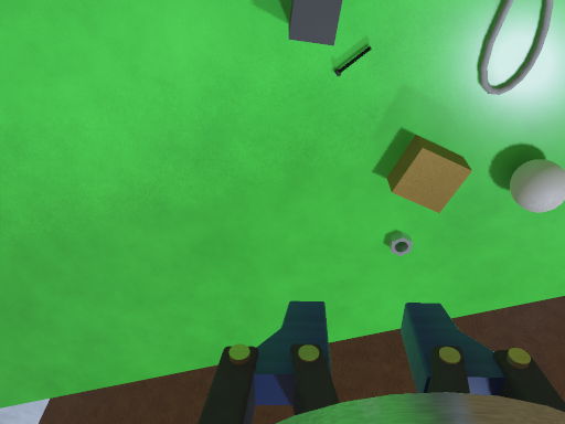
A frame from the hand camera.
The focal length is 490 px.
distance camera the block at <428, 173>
13.3 in.
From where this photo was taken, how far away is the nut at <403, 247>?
15.5 in.
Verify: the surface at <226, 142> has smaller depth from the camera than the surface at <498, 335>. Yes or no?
Yes.
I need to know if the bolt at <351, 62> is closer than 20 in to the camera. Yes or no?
Yes.
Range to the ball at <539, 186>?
12.9 in.
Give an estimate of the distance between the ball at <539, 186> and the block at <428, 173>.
2.8 in.
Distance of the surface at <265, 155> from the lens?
14.0 in.
